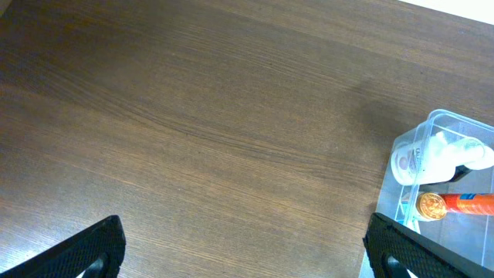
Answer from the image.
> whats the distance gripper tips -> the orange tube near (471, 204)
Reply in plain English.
Looks like 0.387 meters.
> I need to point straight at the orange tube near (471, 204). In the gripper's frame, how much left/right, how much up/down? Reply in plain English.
It's 0.300 meters right and 0.152 meters down in the gripper's frame.
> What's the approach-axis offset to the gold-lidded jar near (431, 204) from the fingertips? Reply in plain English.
That'd be 0.216 meters.
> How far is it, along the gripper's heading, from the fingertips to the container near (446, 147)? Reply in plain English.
About 0.220 meters along the axis.
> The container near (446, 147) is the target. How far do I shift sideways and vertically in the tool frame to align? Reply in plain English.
Aligning the claw with the container near (446, 147) in the gripper's frame takes 0.263 meters right and 0.081 meters down.
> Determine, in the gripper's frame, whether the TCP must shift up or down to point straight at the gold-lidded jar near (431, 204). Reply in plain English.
You'd move down.
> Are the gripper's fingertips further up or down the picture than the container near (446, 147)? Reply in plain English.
The gripper's fingertips are further down in the picture.
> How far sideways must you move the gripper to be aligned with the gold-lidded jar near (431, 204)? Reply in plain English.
Just about 0.270 meters right.
